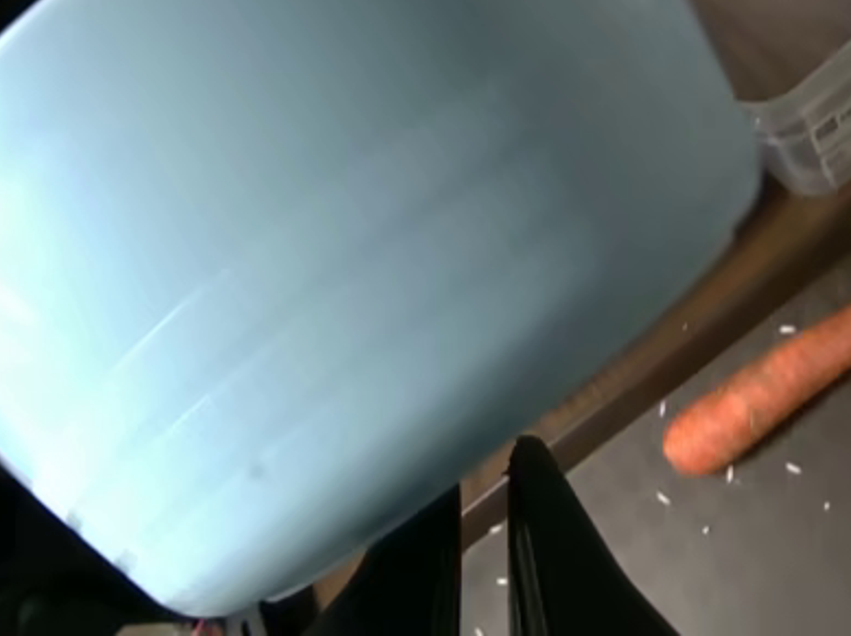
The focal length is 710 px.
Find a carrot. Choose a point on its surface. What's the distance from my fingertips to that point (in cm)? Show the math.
Where the fingertips would meet: at (479, 499), depth ≈ 9.5 cm
Carrot: at (723, 425), depth ≈ 29.4 cm
Ahead = object depth − fingertip depth = 29.4 − 9.5 = 19.9 cm
Right of the fingertips ≈ 10.0 cm
Down from the fingertips ≈ 4.2 cm
Straight-line distance = √(ahead² + right² + down²) = √(19.9² + 10.0² + 4.2²) = 22.7 cm
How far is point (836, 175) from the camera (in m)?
0.32
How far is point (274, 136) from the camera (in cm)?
5.5
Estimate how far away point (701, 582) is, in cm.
30.0
